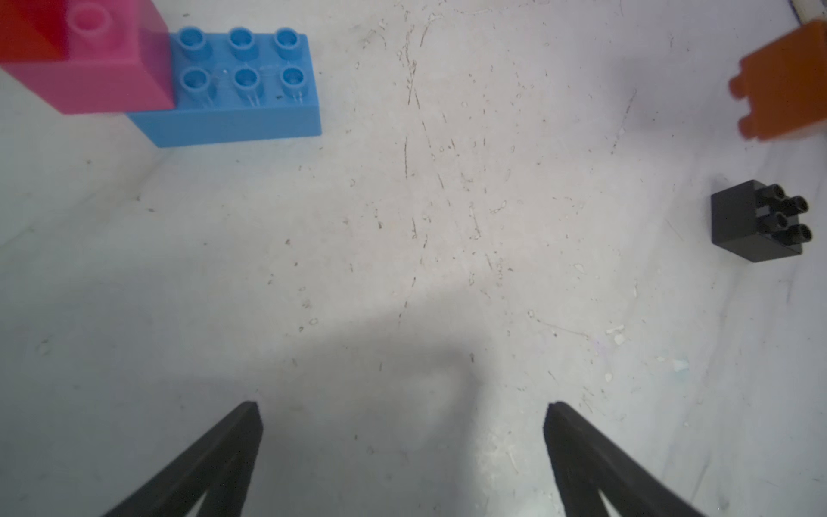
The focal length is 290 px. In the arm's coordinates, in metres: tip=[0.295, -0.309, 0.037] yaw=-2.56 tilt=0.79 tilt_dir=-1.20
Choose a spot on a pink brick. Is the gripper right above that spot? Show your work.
Pink brick: at (116, 70)
Going straight down, the gripper lands at: (397, 409)
Error right in the image ≈ -0.089 m
Error up in the image ≈ 0.091 m
Image right, in the arm's axes = (cos(yaw), sin(yaw)) = (cos(-2.56), sin(-2.56)) = (-0.836, -0.549)
Image up, in the arm's axes = (-sin(yaw), cos(yaw)) = (0.549, -0.836)
Move = error right × image right + error up × image up = -0.089 × (-0.836, -0.549) + 0.091 × (0.549, -0.836) = (0.124, -0.027) m
New position = tip + move = (0.295, -0.309) + (0.124, -0.027) = (0.419, -0.336) m
Length of the move = √(0.124² + (-0.027)²) = 0.127 m
Lined up (within 0.02 m)? 0.127 ≥ 0.02, so no
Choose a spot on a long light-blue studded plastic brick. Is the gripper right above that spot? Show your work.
Long light-blue studded plastic brick: at (242, 76)
Going straight down, the gripper lands at: (397, 409)
Error right in the image ≈ -0.063 m
Error up in the image ≈ 0.110 m
Image right, in the arm's axes = (cos(yaw), sin(yaw)) = (cos(-2.56), sin(-2.56)) = (-0.836, -0.549)
Image up, in the arm's axes = (-sin(yaw), cos(yaw)) = (0.549, -0.836)
Move = error right × image right + error up × image up = -0.063 × (-0.836, -0.549) + 0.110 × (0.549, -0.836) = (0.113, -0.057) m
New position = tip + move = (0.295, -0.309) + (0.113, -0.057) = (0.408, -0.366) m
Length of the move = √(0.113² + (-0.057)²) = 0.127 m
Lined up (within 0.02 m)? 0.127 ≥ 0.02, so no
